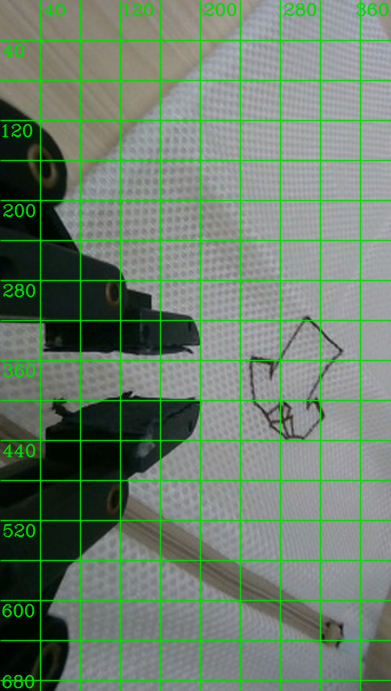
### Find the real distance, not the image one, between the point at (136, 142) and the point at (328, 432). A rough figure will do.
184 mm.

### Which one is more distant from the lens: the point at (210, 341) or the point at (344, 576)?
The point at (344, 576).

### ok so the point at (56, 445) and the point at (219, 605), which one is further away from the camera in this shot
The point at (219, 605).

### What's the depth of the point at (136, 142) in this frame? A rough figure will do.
151 mm.

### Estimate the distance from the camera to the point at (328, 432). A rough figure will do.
210 mm.

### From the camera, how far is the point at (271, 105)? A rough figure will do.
184 mm.

